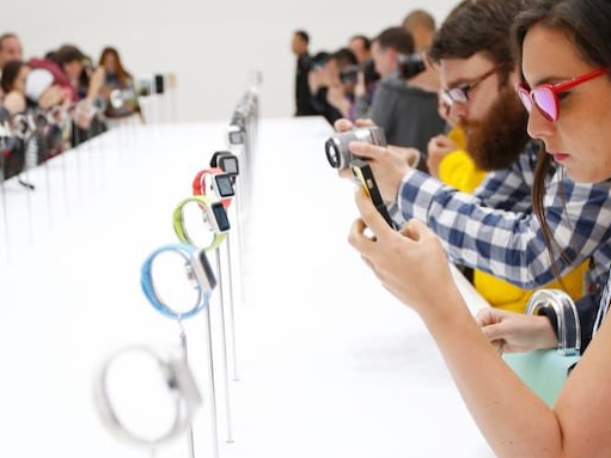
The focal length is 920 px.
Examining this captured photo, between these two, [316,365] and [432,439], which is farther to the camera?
[316,365]

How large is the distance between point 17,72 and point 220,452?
12.3 ft

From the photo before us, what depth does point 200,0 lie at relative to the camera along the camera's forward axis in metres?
8.93

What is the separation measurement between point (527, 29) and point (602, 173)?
169 millimetres

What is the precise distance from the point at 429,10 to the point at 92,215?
6.94 metres

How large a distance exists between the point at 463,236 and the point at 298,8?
784cm

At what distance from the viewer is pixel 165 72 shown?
917 centimetres

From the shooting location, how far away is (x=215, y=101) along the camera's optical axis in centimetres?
930

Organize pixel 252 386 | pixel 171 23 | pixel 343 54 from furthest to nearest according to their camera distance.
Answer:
pixel 171 23 → pixel 343 54 → pixel 252 386

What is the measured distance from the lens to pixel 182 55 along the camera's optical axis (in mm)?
9116

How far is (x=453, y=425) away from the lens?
1.12m

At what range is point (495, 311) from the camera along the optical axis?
47.8 inches

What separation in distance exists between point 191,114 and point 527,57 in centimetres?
859

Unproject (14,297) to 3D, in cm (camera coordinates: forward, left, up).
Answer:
(173, 55, -13)

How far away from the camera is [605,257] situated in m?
1.36

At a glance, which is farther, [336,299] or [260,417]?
[336,299]

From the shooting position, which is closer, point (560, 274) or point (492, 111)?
point (560, 274)

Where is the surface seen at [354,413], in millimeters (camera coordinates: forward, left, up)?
(1155, -61, -229)

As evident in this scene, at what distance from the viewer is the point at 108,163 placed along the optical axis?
3.74 metres

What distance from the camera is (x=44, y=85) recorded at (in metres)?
4.21

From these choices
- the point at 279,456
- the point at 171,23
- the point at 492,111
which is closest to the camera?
the point at 279,456

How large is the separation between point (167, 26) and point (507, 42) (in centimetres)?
782

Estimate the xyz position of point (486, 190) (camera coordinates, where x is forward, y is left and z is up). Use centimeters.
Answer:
(162, -31, 7)
